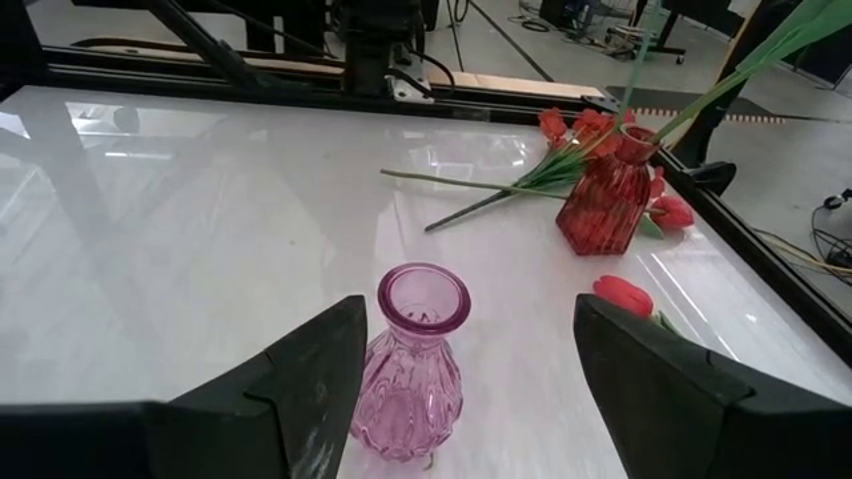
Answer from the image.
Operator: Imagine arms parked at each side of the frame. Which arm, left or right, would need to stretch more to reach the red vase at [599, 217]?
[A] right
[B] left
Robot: B
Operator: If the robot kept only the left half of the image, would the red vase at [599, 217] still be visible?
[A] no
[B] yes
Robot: A
